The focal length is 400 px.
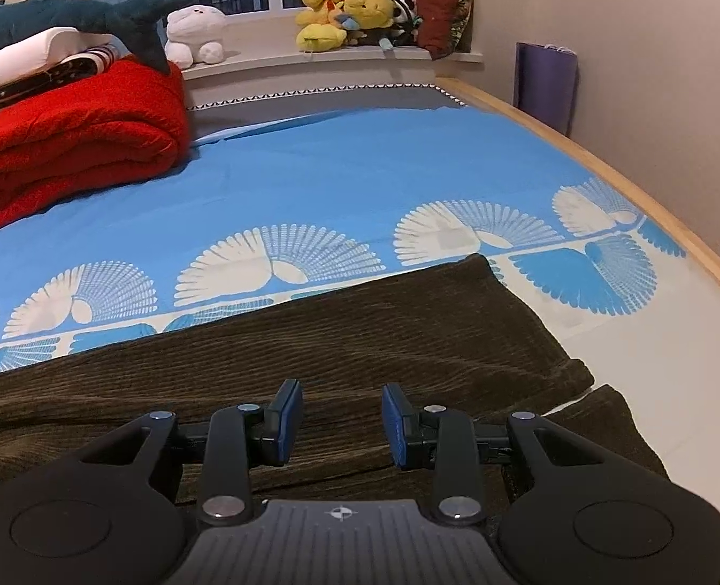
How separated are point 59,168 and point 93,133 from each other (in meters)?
0.129

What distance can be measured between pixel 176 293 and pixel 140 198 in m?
0.354

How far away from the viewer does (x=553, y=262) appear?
53.5 cm

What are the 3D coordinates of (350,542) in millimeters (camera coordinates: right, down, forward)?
(-1, 36, 50)

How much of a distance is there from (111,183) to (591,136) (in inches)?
54.98

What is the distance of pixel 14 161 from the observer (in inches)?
22.86

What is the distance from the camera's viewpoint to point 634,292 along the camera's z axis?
0.480m

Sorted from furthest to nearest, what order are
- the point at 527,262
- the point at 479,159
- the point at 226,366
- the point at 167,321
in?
the point at 479,159
the point at 527,262
the point at 167,321
the point at 226,366

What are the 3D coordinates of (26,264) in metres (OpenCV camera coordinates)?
(-0.616, -0.054, 0.552)

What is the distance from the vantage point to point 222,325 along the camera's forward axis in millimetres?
432

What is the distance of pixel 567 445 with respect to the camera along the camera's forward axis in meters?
0.076

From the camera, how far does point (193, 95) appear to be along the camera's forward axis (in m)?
1.128

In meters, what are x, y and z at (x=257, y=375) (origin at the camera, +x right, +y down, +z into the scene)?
(-0.102, 0.083, 0.384)

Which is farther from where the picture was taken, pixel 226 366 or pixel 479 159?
pixel 479 159

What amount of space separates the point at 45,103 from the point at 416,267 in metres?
0.824

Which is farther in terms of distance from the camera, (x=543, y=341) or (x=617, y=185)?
(x=617, y=185)

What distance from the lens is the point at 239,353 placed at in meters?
0.404

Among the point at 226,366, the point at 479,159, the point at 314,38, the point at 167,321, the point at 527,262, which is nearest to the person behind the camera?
the point at 226,366

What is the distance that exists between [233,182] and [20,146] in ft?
1.639

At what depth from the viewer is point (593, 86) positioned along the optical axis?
1.015 meters

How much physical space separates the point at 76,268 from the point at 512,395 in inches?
25.89

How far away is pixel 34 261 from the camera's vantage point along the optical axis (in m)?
0.558

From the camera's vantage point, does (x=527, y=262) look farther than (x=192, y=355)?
Yes
